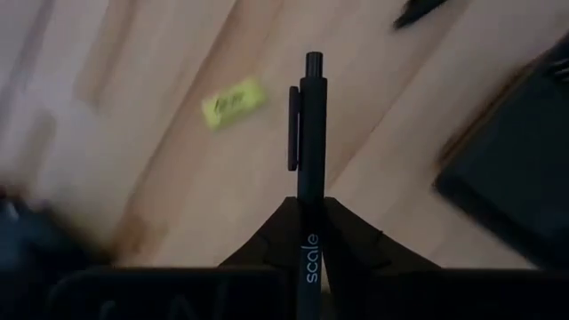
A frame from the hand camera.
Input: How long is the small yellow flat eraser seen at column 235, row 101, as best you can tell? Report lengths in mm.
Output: 54 mm.
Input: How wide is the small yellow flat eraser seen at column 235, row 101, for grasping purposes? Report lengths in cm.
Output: 2.3 cm.
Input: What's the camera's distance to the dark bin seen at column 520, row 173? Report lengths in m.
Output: 0.204 m.
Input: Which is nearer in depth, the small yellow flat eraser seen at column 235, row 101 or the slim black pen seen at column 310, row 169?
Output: The slim black pen.
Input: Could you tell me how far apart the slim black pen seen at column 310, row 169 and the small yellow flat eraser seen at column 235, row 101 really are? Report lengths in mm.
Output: 145 mm.
